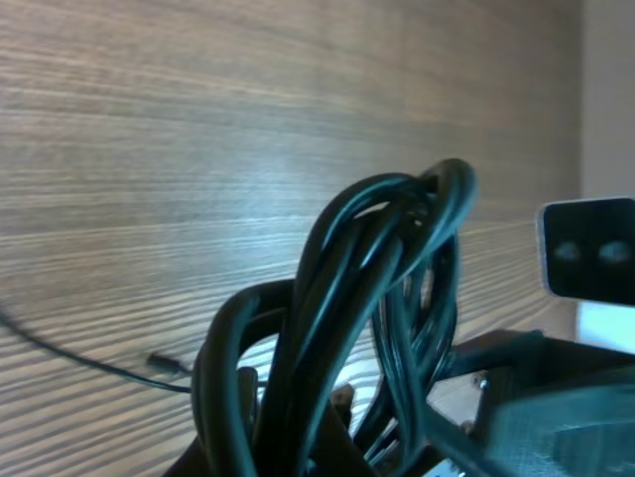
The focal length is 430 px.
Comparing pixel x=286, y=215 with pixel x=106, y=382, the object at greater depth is pixel x=286, y=215.
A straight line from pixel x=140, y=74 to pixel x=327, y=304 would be 22.2 centimetres long.
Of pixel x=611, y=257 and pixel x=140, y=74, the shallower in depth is pixel x=611, y=257.
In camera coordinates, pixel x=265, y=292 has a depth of 9.9 centimetres.
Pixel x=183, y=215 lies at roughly 27.2 centimetres from the camera.
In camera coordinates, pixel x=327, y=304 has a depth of 9.3 centimetres.
